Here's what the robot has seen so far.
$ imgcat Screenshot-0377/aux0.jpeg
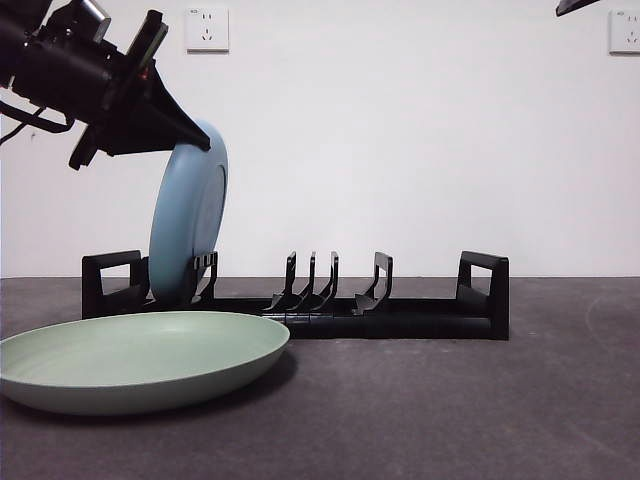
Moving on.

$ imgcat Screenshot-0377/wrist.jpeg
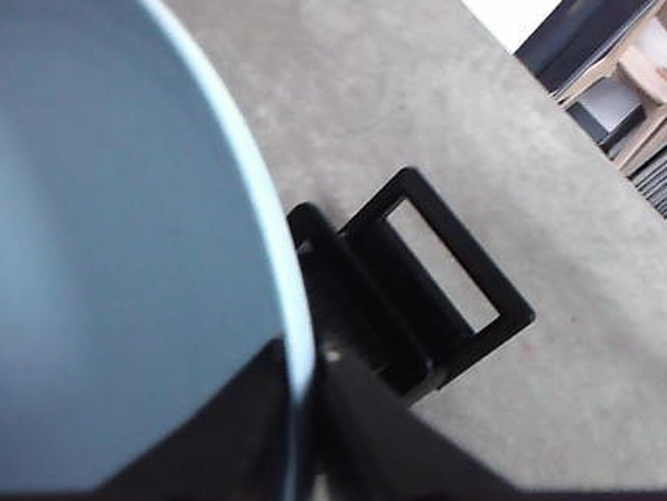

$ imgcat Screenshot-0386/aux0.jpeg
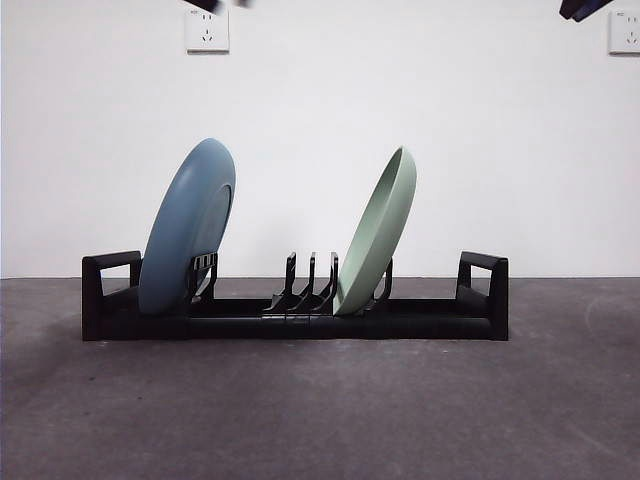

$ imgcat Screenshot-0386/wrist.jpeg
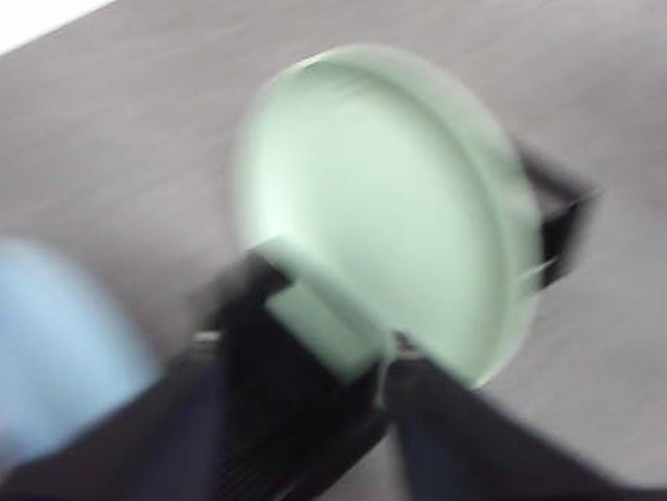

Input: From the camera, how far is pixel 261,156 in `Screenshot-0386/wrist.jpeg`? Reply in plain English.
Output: Measured from the camera, pixel 261,156 in `Screenshot-0386/wrist.jpeg` is 0.431 m away.
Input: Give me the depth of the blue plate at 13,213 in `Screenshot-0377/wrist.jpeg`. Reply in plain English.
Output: From where the picture was taken, the blue plate at 13,213 in `Screenshot-0377/wrist.jpeg` is about 0.186 m away.
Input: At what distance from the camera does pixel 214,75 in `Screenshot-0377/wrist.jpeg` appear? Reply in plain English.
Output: The camera is separated from pixel 214,75 in `Screenshot-0377/wrist.jpeg` by 0.141 m.
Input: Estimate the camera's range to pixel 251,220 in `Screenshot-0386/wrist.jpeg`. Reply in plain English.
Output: Judging by eye, pixel 251,220 in `Screenshot-0386/wrist.jpeg` is 0.444 m from the camera.
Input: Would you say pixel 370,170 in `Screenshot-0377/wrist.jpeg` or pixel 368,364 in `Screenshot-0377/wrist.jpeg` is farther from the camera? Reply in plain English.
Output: Between pixel 370,170 in `Screenshot-0377/wrist.jpeg` and pixel 368,364 in `Screenshot-0377/wrist.jpeg`, the object deeper in the scene is pixel 370,170 in `Screenshot-0377/wrist.jpeg`.
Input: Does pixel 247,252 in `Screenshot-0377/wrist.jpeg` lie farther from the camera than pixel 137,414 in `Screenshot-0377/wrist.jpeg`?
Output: no
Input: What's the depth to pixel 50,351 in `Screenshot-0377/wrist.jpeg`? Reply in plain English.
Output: The distance from the camera to pixel 50,351 in `Screenshot-0377/wrist.jpeg` comes out to 0.183 m.
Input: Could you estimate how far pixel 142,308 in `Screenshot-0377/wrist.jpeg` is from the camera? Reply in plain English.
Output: Pixel 142,308 in `Screenshot-0377/wrist.jpeg` sits 0.168 m from the camera.
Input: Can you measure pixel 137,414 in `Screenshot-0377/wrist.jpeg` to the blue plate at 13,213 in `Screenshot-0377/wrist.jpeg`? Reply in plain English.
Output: The distance of pixel 137,414 in `Screenshot-0377/wrist.jpeg` from the blue plate at 13,213 in `Screenshot-0377/wrist.jpeg` is about 0.064 m.
